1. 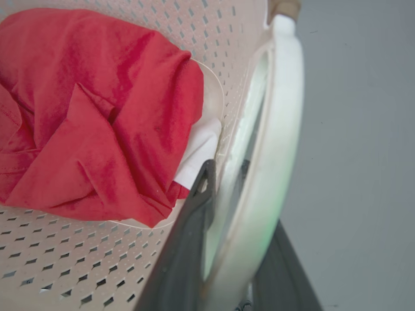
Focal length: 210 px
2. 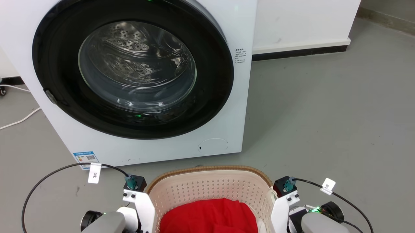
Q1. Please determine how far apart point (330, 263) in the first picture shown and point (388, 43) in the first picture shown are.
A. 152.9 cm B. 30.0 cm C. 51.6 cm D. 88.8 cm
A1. C

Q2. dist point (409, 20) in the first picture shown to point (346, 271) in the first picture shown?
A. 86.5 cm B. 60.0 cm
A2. B

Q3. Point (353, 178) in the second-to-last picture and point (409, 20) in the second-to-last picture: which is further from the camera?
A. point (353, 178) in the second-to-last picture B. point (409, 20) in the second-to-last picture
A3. B

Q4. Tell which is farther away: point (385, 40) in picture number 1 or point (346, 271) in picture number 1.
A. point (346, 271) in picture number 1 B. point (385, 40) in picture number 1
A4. B

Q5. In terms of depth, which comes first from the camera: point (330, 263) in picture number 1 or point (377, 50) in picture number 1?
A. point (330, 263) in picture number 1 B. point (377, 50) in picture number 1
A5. A

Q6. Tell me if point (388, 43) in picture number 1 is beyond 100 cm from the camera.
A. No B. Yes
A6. A

